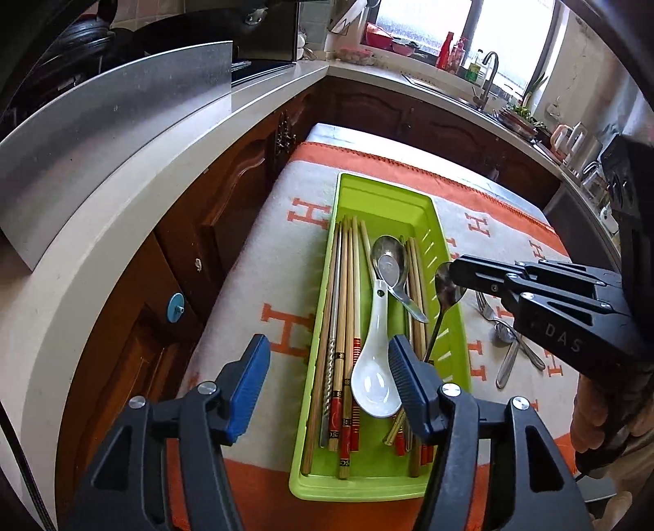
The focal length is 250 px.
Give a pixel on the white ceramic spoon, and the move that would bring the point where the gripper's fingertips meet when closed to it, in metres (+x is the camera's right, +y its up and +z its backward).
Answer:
[374,368], offset (0.037, -0.034, -0.048)

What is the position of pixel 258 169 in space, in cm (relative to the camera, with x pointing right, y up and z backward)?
(-12.7, 20.5, -43.6)

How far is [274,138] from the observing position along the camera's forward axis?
1.491 feet

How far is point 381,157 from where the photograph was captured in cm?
40.6

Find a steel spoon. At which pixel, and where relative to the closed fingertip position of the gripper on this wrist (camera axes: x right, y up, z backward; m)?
[388,261], offset (0.064, 0.051, -0.119)

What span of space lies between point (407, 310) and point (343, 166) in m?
0.25

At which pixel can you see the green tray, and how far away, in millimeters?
[446, 253], 222 millimeters

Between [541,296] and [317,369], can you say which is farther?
[317,369]

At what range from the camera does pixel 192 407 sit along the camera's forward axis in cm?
6.5

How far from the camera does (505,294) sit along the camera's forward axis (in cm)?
10.2

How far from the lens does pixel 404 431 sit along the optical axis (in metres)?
0.16

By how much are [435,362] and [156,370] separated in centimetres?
30.2

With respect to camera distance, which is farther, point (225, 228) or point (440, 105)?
point (440, 105)

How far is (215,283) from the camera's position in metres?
0.36

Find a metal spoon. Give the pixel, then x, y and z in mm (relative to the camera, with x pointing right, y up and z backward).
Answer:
(448, 285), at (84, -6, -159)

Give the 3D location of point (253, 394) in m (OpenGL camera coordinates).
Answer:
(-0.028, -0.046, -0.088)

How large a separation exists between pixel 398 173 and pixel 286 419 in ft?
1.27

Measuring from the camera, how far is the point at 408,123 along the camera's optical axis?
29.38 inches

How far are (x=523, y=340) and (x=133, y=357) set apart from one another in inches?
17.36

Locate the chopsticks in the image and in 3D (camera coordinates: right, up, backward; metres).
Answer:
(343,302), at (0.016, -0.022, -0.215)

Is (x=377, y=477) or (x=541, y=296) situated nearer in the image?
(x=541, y=296)

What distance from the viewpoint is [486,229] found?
13.70 inches
